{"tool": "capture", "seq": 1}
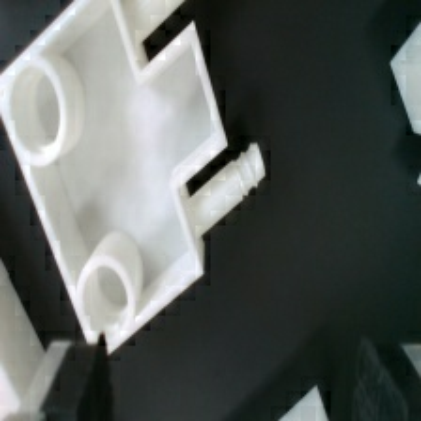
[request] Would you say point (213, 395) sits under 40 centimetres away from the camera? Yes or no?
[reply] Yes.
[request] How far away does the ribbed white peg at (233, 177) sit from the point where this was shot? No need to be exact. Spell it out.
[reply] Seventeen centimetres.
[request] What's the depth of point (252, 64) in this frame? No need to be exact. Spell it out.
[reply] Eighteen centimetres.
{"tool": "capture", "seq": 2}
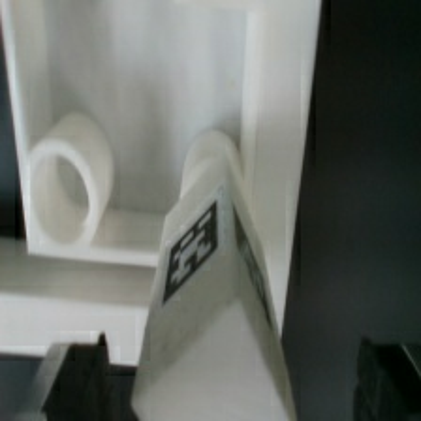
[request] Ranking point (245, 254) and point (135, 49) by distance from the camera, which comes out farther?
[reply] Point (135, 49).
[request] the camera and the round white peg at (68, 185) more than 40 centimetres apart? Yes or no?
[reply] No.
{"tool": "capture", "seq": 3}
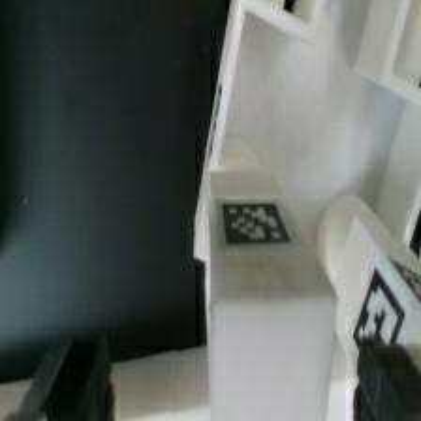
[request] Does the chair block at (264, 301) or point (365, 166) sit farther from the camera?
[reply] Point (365, 166).
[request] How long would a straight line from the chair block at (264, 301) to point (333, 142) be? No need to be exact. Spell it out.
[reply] Eleven centimetres.
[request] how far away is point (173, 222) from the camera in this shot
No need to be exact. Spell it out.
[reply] Seventeen centimetres.
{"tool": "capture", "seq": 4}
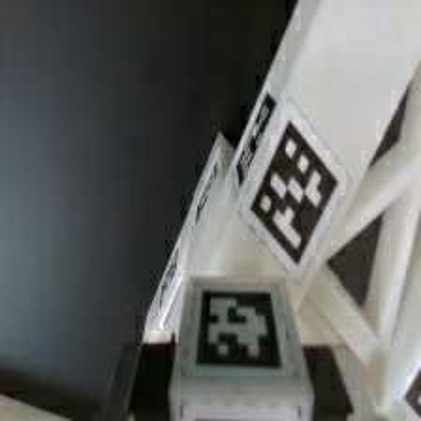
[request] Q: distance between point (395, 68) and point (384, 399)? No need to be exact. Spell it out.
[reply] Seven centimetres.
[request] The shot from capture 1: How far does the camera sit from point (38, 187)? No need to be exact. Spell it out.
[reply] Sixteen centimetres.
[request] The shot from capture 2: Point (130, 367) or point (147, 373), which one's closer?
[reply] Point (147, 373).
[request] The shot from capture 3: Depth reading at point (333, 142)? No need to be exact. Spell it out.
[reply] Sixteen centimetres.
